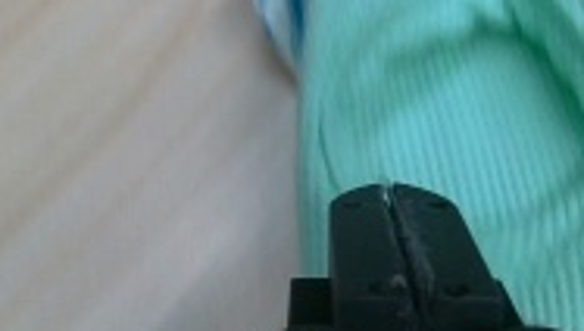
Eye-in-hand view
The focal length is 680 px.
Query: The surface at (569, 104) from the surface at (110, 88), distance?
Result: 10.3cm
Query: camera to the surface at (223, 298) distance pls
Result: 14.1cm
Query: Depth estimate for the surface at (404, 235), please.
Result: 8.7cm
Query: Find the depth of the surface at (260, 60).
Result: 16.4cm
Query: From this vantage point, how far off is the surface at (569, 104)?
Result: 13.9cm
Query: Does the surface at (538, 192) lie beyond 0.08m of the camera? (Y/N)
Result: Y
